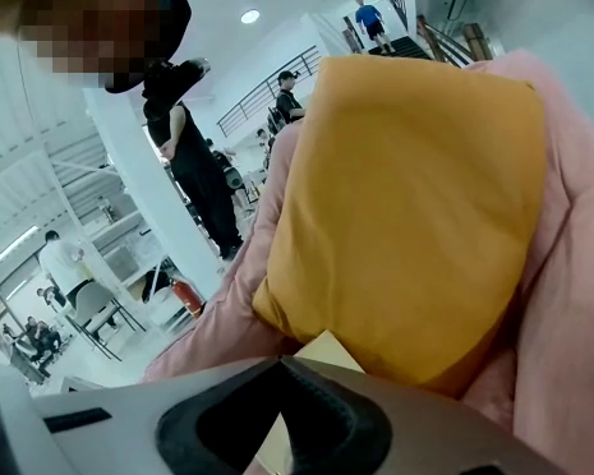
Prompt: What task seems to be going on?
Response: The gripper seems to be handling or arranging a yellow cushion on a pink padded seat.

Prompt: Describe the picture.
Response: A tilted wrist-camera view shows a yellow cushion against pink upholstery just beyond a gripper, with several people, chairs and a staircase in a bright white room behind.

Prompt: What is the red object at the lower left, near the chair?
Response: A fire extinguisher

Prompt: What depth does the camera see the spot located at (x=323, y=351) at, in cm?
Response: 22.1 cm

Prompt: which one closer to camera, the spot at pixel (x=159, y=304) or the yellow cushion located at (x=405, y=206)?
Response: the yellow cushion located at (x=405, y=206)

